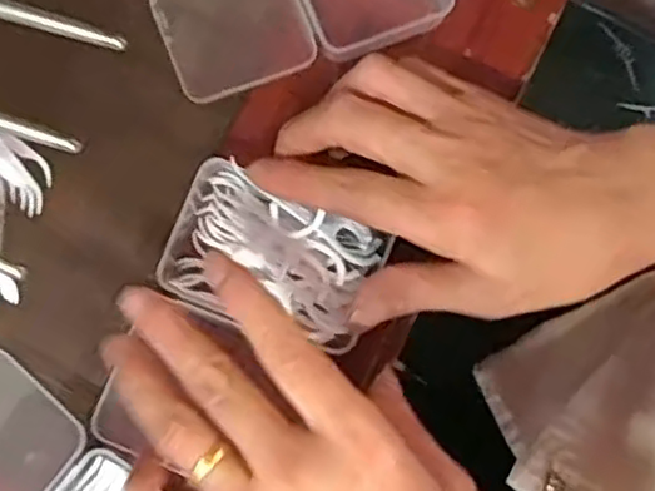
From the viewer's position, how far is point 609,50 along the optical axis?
3.979 ft

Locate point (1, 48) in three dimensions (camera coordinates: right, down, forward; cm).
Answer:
(-15.0, -9.1, 36.4)

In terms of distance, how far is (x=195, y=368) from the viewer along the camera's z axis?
285mm

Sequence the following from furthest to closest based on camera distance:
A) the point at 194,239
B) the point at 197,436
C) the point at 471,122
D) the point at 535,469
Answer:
the point at 535,469
the point at 194,239
the point at 471,122
the point at 197,436

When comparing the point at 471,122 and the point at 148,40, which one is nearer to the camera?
the point at 471,122

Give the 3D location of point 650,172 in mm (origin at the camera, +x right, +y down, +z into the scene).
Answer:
(120, -28, 312)

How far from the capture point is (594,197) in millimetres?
304

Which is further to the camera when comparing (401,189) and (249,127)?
(249,127)

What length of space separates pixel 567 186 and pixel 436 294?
6.3cm

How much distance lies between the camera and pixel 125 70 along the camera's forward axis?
13.95 inches

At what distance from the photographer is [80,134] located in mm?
350

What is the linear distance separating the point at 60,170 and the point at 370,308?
5.78 inches

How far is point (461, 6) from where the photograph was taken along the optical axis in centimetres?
37.7

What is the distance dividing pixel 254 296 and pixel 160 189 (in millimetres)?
91

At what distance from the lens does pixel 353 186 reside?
1.007 feet

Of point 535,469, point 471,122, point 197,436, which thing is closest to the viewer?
point 197,436

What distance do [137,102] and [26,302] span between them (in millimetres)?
99

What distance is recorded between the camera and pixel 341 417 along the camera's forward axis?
0.265 metres

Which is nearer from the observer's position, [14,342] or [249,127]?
[14,342]

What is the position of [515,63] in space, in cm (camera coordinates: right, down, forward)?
(8.4, -8.2, 37.1)

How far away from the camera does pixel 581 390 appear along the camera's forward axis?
45.1 cm

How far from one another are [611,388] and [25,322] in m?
0.289

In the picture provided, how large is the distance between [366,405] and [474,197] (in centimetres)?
8.4
